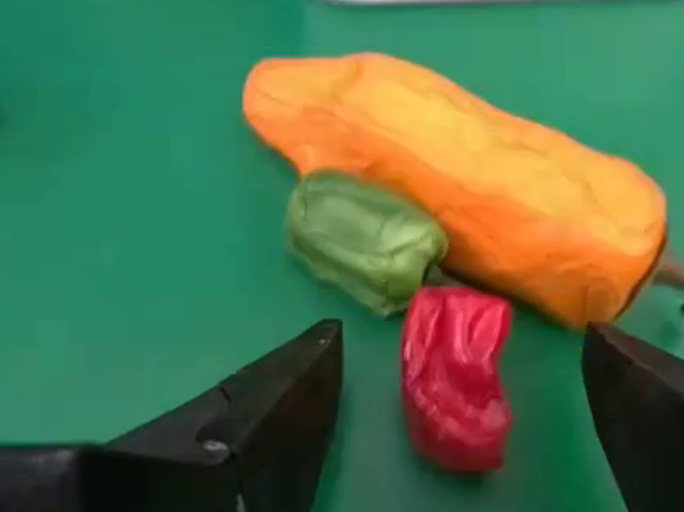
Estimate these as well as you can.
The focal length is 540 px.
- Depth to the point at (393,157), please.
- Measured from the camera, the point at (393,157) is 12.3 centimeters away.
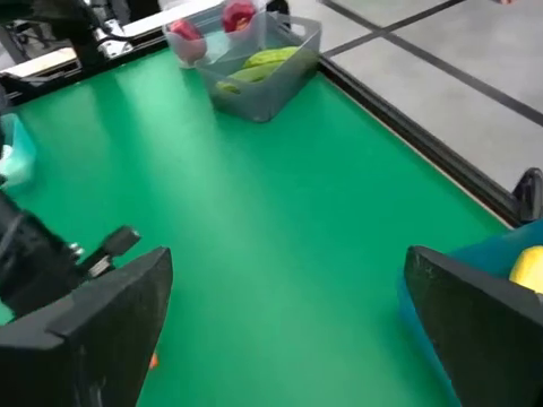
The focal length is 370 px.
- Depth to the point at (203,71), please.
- Measured from the camera, the point at (203,71) is 58.9 centimeters away.
